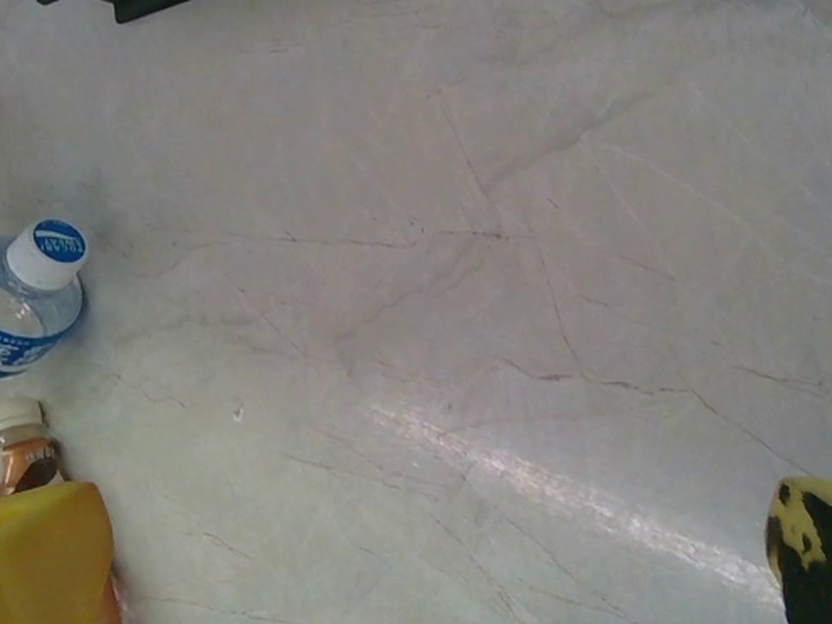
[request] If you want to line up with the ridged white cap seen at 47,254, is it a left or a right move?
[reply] Left.
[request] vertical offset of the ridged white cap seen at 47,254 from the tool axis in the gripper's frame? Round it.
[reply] 6 centimetres down.
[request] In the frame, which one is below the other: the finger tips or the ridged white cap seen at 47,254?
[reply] The finger tips.
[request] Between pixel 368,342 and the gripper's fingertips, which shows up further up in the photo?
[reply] Pixel 368,342.
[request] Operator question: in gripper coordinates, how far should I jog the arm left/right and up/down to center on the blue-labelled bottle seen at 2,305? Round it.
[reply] 21 centimetres left; 8 centimetres down.
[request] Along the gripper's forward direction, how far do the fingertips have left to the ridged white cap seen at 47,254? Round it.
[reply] 21 centimetres.
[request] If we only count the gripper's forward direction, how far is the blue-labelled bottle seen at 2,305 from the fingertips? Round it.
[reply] 20 centimetres.
